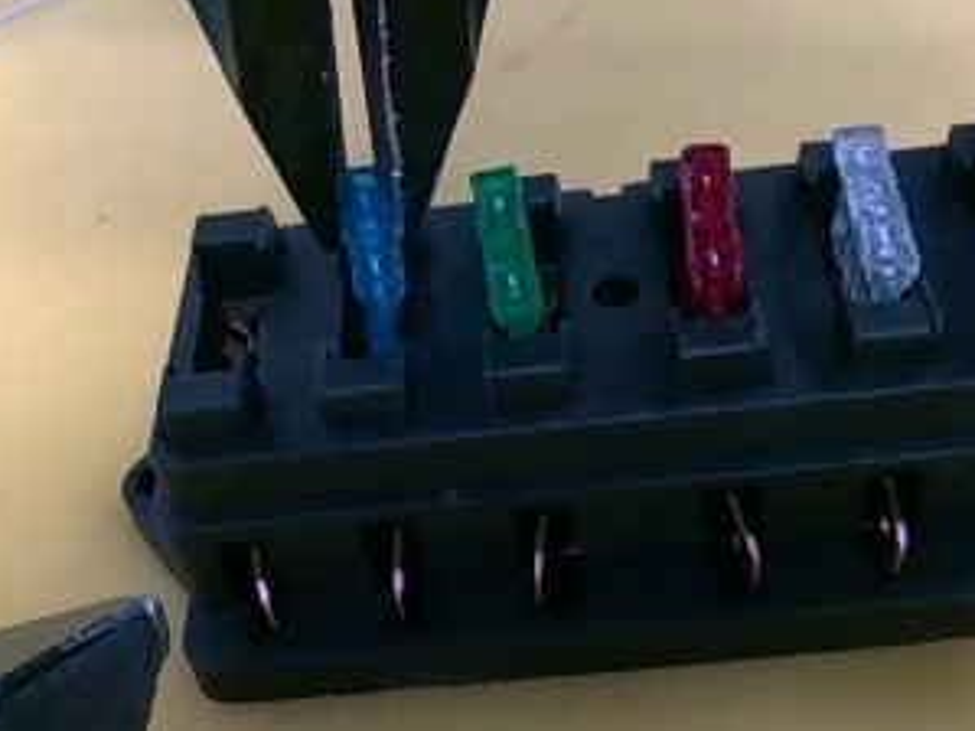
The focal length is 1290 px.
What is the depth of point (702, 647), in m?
0.130
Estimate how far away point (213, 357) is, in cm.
12.9
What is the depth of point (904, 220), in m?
0.118
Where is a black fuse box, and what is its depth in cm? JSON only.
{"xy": [650, 429], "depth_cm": 11.7}
